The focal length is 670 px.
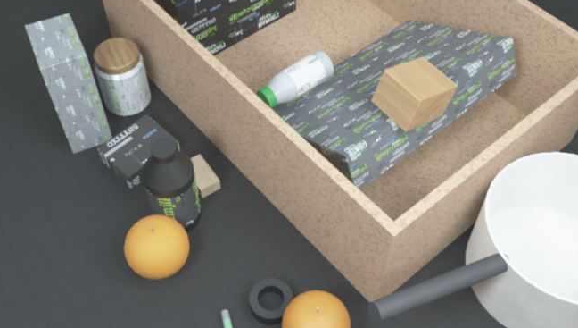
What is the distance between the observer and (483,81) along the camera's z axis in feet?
2.93

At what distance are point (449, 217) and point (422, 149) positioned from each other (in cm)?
19.4

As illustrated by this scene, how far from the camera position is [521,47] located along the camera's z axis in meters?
0.94

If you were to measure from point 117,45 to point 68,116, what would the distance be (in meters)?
0.12

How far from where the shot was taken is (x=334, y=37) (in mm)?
1093

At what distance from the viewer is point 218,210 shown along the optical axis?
898mm

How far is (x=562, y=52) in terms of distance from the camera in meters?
0.89

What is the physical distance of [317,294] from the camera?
0.76 meters

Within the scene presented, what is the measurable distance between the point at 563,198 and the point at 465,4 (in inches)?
12.27

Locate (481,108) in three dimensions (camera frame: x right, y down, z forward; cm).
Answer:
(28.8, -8.3, 100.7)

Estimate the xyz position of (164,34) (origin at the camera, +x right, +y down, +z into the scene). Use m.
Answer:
(-0.165, -0.172, 0.888)

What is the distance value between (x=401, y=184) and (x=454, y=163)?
86 millimetres

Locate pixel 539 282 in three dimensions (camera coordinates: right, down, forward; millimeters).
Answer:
(310, 147, 837)

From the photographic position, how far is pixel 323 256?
0.86m

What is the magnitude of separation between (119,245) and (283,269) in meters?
0.21

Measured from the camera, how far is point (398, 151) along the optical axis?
2.734 feet

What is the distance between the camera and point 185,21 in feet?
3.19
